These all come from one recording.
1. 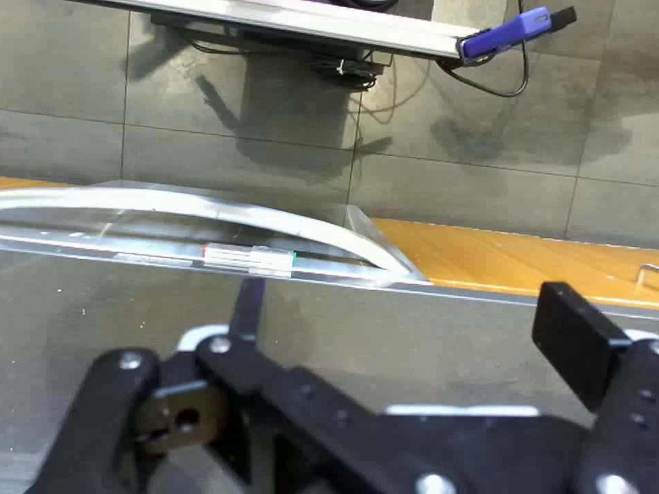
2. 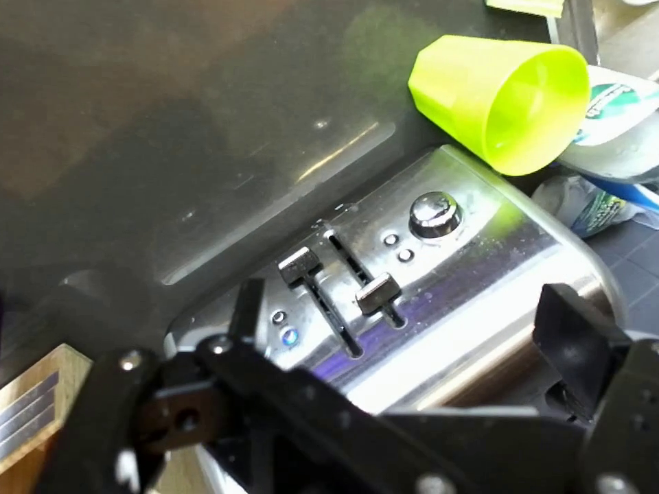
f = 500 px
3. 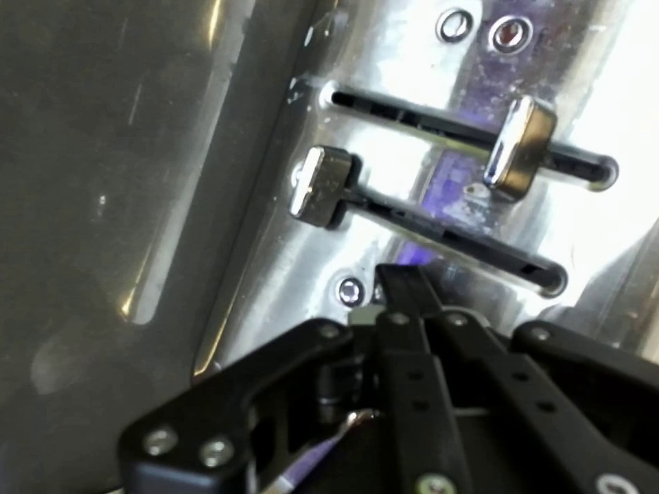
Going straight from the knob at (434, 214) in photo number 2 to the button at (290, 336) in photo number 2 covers 13 centimeters.
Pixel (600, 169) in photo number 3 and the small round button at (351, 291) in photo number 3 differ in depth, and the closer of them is pixel (600, 169) in photo number 3.
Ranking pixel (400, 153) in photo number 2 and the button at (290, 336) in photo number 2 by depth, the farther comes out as pixel (400, 153) in photo number 2.
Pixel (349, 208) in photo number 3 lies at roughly 19 centimeters from the camera.
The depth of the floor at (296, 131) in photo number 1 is 125 centimeters.
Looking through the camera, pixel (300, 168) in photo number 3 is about 20 centimeters away.
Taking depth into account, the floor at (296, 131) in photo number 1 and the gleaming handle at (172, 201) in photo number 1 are 70 centimeters apart.
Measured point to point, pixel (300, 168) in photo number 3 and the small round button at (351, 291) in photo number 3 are 5 centimeters apart.
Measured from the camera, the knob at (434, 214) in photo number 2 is 35 centimeters away.
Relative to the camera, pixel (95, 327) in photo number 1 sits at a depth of 51 centimeters.
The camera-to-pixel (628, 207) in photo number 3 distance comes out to 14 centimeters.
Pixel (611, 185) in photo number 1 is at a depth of 132 centimeters.
